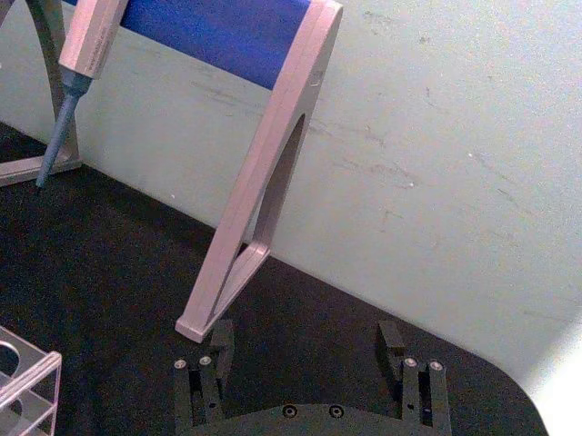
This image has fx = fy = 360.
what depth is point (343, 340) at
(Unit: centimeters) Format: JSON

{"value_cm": 36.1}

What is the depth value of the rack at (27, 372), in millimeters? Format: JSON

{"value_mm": 155}

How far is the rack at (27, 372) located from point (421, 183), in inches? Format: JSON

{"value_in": 14.0}

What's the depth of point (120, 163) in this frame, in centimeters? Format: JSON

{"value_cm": 47.4}

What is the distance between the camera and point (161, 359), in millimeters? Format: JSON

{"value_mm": 271}

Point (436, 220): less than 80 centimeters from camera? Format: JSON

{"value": true}

